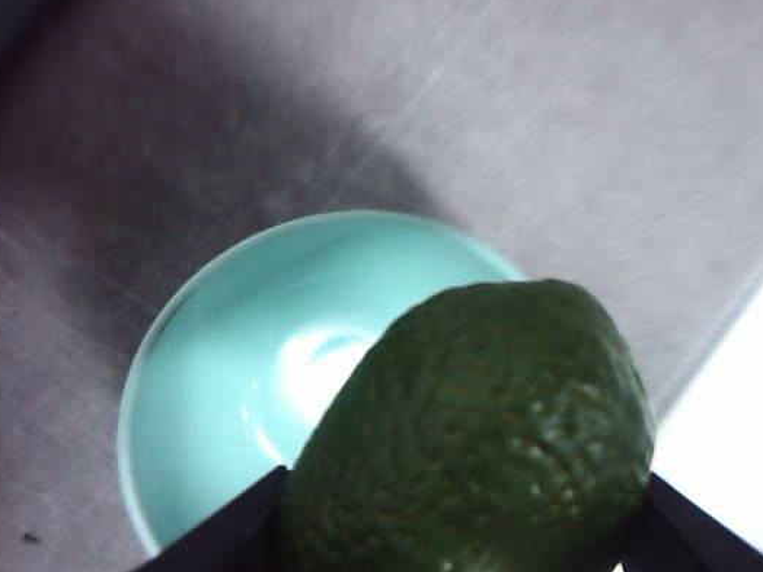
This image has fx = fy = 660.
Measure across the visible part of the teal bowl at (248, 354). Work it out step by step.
Real span ≈ 10.0 cm
Edge pixels: (119, 471), (425, 220)
Span in pixels = √((425 - 119)² + (471 - 220)²) = 396 px
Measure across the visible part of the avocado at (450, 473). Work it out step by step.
Real span ≈ 5.3 cm
Edge pixels: (293, 473), (648, 473)
Span in pixels = 648 - 293 = 355 px
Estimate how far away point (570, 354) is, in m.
0.09
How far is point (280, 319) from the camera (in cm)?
20.4
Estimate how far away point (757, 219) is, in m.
0.26
